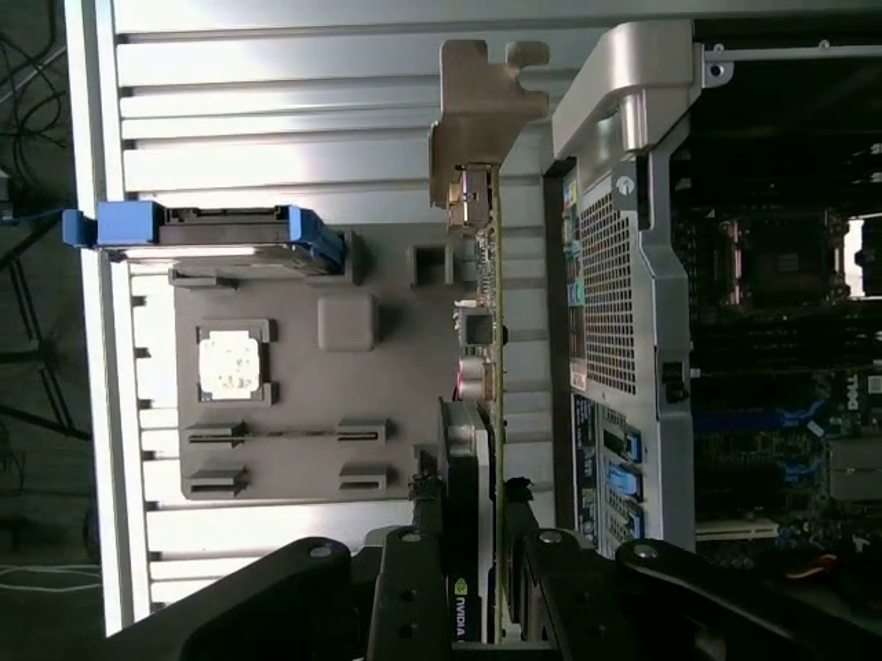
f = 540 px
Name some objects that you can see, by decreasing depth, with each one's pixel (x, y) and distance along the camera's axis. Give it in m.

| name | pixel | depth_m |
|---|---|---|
| computer motherboard | [777, 251] | 0.400 |
| silver computer case | [622, 119] | 0.262 |

